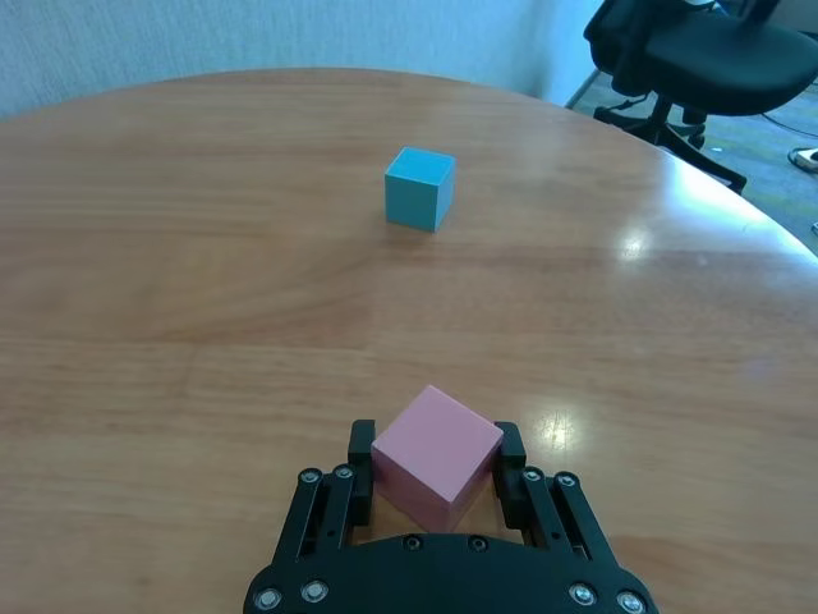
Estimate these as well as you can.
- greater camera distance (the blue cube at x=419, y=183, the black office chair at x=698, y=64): the black office chair
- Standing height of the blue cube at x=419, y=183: 3.1 cm
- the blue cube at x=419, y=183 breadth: 3.9 cm
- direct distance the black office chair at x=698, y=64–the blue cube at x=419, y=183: 132.1 cm
